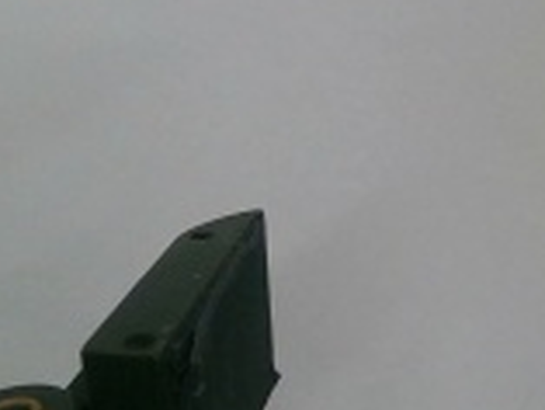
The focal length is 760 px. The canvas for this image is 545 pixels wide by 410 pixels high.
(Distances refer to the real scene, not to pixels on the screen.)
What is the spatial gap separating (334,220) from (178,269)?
0.113 metres

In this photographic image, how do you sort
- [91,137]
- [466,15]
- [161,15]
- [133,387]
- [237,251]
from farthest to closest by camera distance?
[466,15] > [161,15] > [91,137] > [237,251] > [133,387]

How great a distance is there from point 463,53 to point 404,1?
0.088 feet

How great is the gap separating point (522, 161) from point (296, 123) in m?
0.069

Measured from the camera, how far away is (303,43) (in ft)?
0.769

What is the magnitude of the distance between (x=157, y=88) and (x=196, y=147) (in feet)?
0.071

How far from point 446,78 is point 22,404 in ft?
0.612

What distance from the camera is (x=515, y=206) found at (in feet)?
0.696

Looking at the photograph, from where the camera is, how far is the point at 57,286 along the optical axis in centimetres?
18.0

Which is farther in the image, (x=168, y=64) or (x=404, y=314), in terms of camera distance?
(x=168, y=64)

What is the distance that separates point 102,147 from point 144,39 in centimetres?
3.9

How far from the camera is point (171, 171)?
20.1 centimetres

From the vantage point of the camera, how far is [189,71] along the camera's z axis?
22.1 centimetres

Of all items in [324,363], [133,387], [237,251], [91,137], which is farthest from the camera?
[91,137]

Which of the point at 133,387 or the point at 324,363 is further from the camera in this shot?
the point at 324,363

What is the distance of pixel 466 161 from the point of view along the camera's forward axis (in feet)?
0.717

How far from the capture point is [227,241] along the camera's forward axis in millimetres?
98

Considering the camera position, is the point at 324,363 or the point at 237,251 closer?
the point at 237,251

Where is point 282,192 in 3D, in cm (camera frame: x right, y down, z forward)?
(0.4, -0.3, 20.3)

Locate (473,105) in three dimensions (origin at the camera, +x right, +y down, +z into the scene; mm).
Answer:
(63, -31, 231)

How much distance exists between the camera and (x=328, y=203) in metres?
0.203

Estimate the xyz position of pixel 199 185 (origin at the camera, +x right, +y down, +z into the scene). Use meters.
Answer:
(-0.017, -0.005, 0.200)

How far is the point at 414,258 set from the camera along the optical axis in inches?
7.76
